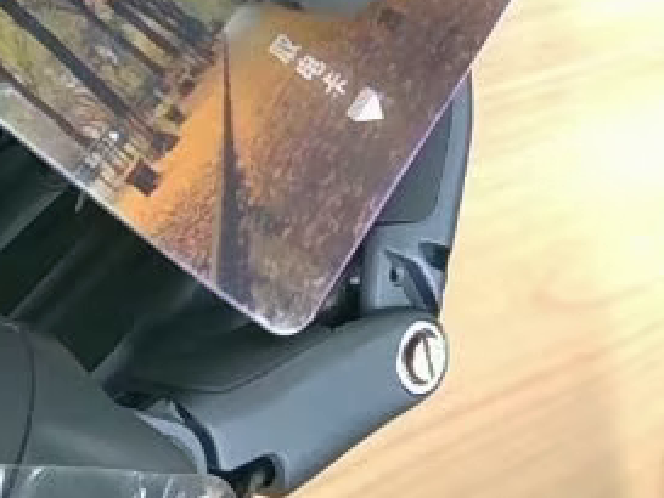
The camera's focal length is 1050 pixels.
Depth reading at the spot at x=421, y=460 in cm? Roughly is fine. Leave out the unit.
37
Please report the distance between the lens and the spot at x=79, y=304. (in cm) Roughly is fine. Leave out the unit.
13
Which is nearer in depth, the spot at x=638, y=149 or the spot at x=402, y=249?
spot at x=402, y=249
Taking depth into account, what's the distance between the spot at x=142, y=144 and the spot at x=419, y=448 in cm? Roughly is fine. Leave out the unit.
27
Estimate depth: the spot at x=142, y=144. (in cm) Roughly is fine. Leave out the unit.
12
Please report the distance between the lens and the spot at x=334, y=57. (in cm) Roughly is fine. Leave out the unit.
12
